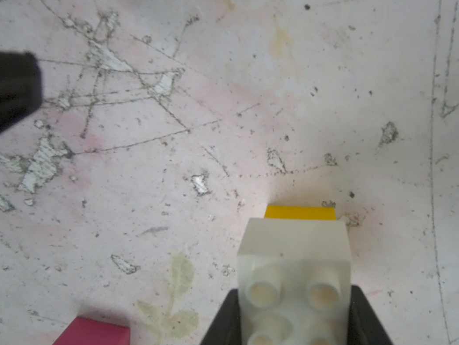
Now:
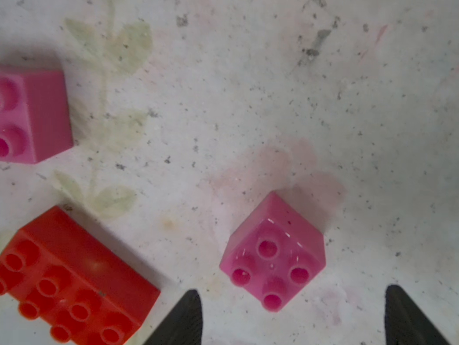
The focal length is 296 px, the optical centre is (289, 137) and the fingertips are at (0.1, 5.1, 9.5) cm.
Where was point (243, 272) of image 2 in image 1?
out of view
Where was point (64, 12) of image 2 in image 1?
[137, 296]
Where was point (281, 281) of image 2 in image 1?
out of view
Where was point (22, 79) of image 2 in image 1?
out of view
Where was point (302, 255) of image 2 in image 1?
out of view
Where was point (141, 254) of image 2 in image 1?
out of view
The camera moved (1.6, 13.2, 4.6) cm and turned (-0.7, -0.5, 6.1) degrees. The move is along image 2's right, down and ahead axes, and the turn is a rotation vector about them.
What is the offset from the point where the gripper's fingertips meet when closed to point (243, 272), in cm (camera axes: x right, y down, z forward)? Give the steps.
Match in image 1: out of view, so can't triangulate
Depth ≈ 12.1 cm
Right of the camera ≈ -1.9 cm
Down from the camera ≈ 5.1 cm
Offset = (right, down, depth) - fingertips = (-1.9, 5.1, 12.1) - (0.1, 5.1, 9.5) = (-2.0, 0.0, 2.6) cm
Would the fingertips close on that exact spot? no
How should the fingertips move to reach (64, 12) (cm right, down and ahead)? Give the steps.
Match in image 1: (137, 296)
Lens distortion: small, but non-square pixels can throw off triangulation
Depth ≈ 11.6 cm
Right of the camera ≈ -8.9 cm
Down from the camera ≈ -4.6 cm
Offset = (right, down, depth) - fingertips = (-8.9, -4.6, 11.6) - (0.1, 5.1, 9.5) = (-9.0, -9.7, 2.1) cm
Would the fingertips close on that exact spot? no
